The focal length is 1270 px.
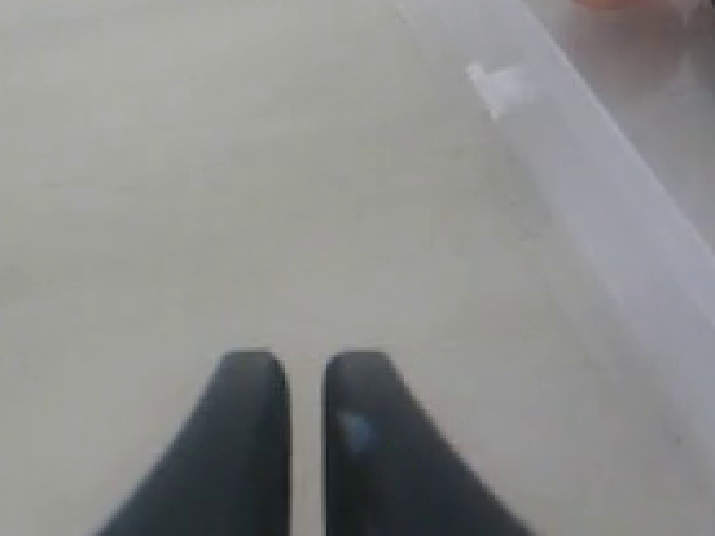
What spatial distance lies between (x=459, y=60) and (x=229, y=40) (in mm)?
98

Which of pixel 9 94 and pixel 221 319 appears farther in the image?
pixel 9 94

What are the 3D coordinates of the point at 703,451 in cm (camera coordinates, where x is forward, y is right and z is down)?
(32.0, 8.4, 4.4)

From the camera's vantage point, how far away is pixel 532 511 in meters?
0.29

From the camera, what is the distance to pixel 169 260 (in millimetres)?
409

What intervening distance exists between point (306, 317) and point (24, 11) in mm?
268

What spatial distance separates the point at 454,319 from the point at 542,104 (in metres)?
0.07

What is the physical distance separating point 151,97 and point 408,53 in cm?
9.9

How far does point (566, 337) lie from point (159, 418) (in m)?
0.12

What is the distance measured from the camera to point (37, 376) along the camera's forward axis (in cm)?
37.8

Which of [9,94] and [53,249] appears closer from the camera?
[53,249]

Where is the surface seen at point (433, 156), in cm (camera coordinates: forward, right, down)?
(42.9, 2.6, -3.8)

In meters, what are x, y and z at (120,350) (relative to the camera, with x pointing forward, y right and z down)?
(0.381, -0.071, 0.025)

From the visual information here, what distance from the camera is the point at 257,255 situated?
404 millimetres

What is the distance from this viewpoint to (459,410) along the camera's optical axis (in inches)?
13.63

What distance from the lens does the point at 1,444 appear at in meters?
0.36

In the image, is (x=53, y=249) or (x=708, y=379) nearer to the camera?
(x=708, y=379)

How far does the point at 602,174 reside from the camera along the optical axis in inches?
12.46

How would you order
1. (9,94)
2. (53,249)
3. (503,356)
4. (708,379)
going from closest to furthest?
(708,379), (503,356), (53,249), (9,94)

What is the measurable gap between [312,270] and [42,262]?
0.09 meters

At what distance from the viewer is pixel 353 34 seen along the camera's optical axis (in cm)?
49.3

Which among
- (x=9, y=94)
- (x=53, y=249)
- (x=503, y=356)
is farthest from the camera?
(x=9, y=94)

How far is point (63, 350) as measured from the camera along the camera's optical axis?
0.39m
